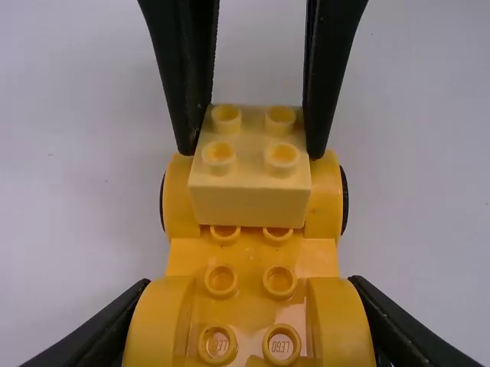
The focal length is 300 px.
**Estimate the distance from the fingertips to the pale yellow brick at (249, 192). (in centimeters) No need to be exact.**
4 centimeters

